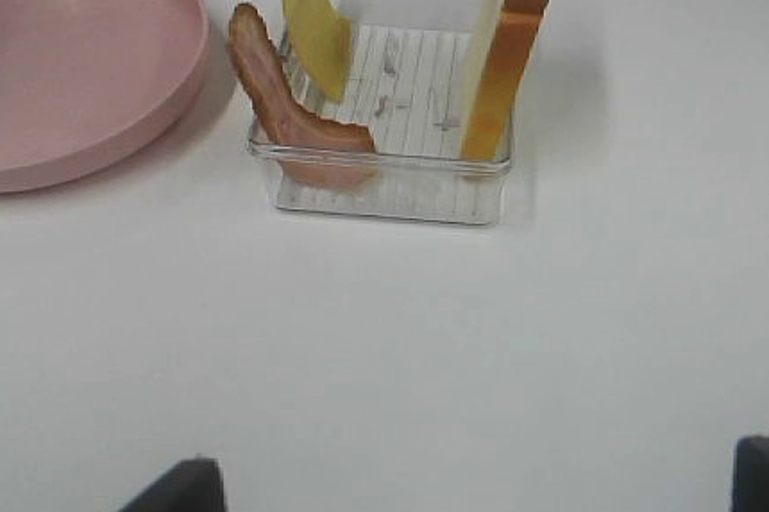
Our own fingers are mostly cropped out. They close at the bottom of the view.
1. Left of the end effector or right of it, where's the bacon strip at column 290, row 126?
Left, that's it.
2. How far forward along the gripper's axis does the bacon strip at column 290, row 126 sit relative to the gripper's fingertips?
I'd say 14.1 inches.
